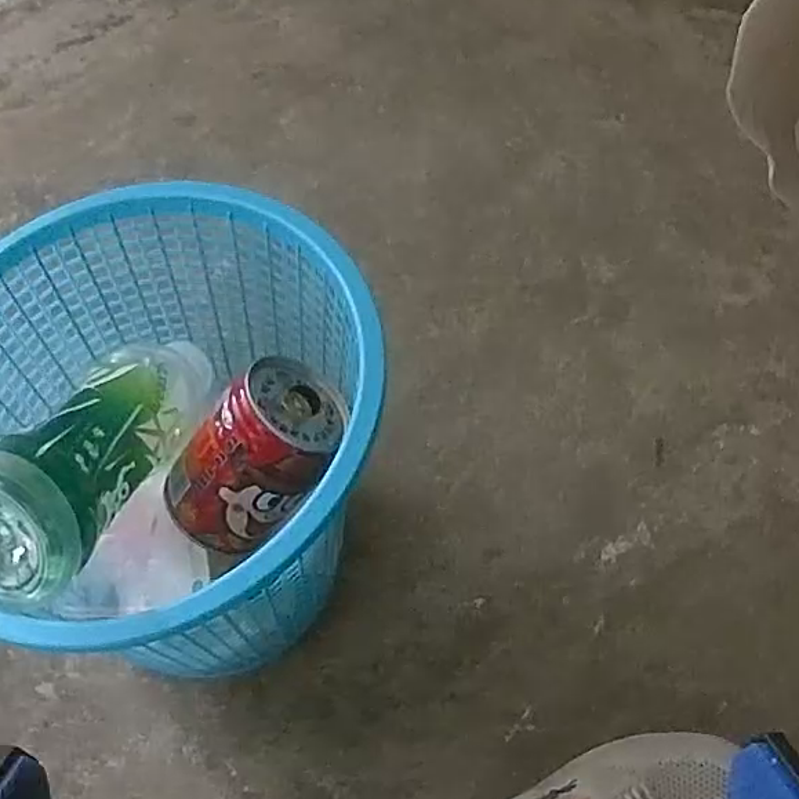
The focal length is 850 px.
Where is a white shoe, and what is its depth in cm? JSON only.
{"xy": [640, 781], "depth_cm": 44.1}
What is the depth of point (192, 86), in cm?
77.0
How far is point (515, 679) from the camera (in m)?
0.517
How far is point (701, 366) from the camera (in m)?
0.609
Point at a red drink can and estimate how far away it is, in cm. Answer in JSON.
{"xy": [265, 446], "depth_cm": 37.8}
